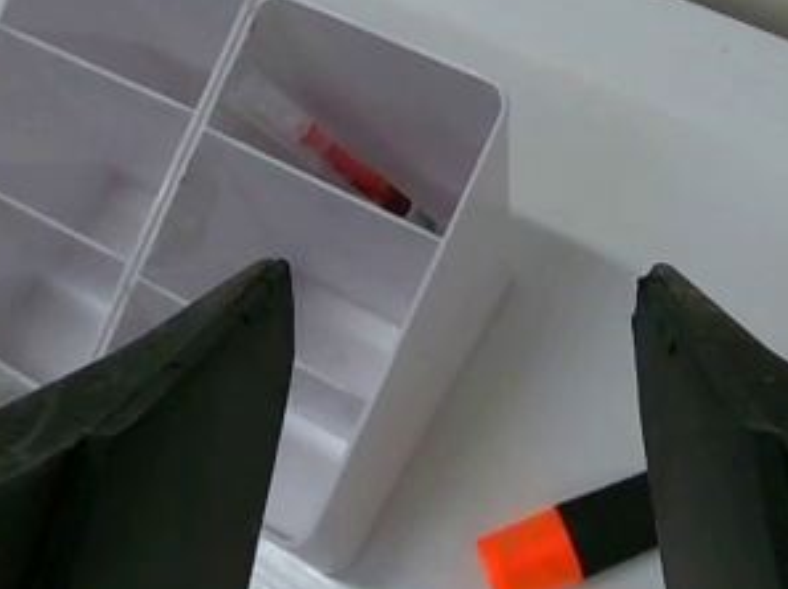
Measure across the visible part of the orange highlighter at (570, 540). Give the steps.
Real span ≈ 2.7 cm
Opposite edges: (556, 505), (586, 578)
Span in the image = √((586 − 556)² + (578 − 505)²) = 79 px
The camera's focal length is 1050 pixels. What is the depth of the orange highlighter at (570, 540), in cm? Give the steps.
Distance from the camera = focal length × real span / span in the image = 1050 × 2.7 / 79 = 35.9 cm
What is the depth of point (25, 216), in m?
0.374
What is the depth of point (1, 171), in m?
0.400
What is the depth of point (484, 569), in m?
0.380
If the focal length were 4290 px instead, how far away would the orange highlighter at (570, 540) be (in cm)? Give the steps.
Distance from the camera = focal length × real span / span in the image = 4290 × 2.7 / 79 = 146.6 cm
